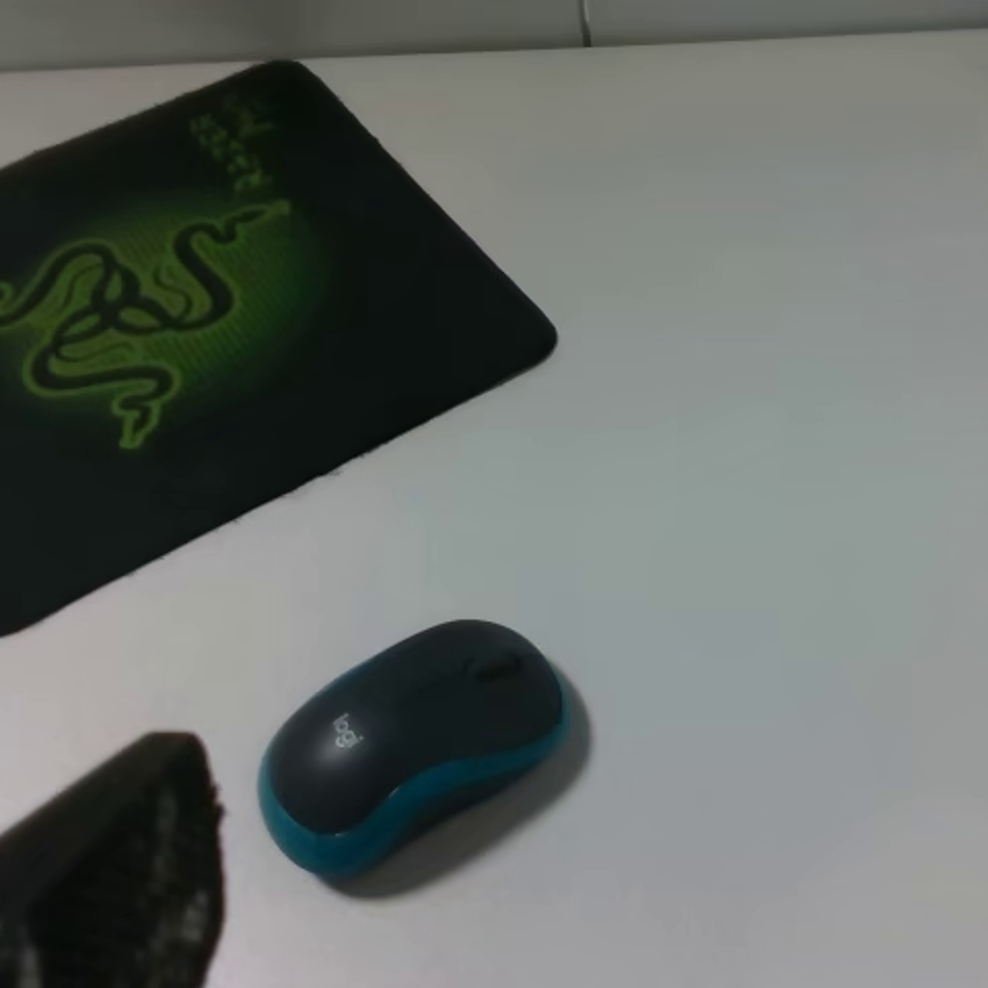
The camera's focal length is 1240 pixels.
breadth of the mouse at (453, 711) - 5.4 centimeters
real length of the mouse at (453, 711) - 9.7 centimeters
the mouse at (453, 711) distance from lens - 37.8 centimeters
